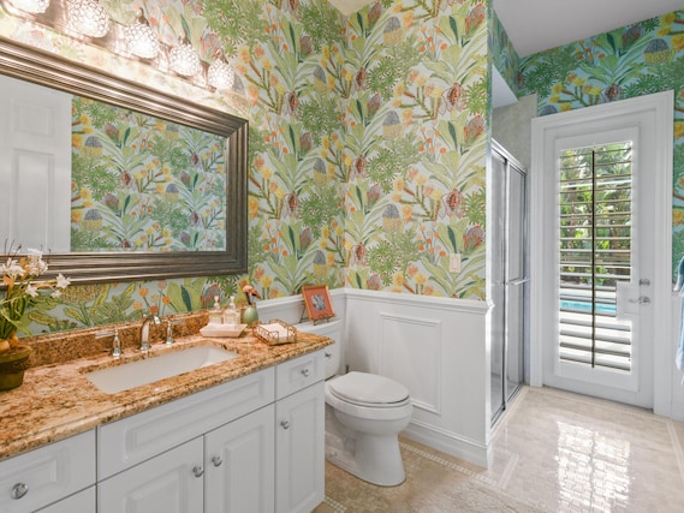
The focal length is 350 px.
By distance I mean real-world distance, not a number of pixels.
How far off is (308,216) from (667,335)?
9.28 feet

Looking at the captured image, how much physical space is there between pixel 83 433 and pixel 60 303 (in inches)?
25.0

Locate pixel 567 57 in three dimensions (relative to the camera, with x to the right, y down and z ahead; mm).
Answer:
(1957, -1735, 3145)

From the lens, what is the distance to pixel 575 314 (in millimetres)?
3128

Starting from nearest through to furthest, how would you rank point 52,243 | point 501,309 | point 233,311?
point 52,243 → point 233,311 → point 501,309

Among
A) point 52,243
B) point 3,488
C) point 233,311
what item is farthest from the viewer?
point 233,311

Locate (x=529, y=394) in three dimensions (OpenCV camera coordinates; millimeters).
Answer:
(1634, 1210, 3151)

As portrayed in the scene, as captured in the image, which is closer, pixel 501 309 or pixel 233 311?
pixel 233 311

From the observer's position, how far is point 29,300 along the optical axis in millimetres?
1099

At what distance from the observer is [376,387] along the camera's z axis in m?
2.03

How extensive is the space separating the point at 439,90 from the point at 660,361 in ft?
8.62

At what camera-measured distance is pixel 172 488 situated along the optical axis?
1071mm

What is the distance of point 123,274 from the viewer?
144 cm

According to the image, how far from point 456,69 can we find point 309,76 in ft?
3.07

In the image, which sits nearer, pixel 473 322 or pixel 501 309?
pixel 473 322

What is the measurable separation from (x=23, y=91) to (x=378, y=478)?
2346 millimetres

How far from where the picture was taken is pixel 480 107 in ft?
6.92

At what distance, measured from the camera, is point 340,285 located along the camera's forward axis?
2672 mm

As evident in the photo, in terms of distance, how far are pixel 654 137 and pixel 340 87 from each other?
2.45 m

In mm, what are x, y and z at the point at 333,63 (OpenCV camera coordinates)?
(-66, -1418, 2568)

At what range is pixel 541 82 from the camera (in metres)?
3.28

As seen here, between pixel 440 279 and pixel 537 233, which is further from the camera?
pixel 537 233

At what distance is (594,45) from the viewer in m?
3.04
